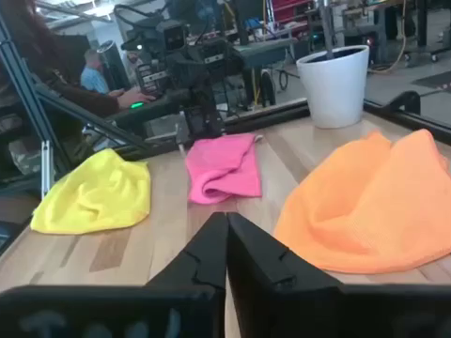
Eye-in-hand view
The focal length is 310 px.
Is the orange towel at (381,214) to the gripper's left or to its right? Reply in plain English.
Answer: The side of the gripper that the orange towel at (381,214) is on is the right.
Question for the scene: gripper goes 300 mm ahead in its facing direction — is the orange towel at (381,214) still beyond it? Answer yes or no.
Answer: no
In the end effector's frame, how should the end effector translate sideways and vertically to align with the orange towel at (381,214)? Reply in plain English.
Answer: The in-plane displacement from the gripper axis to the orange towel at (381,214) amounts to 172 mm right and 90 mm down.
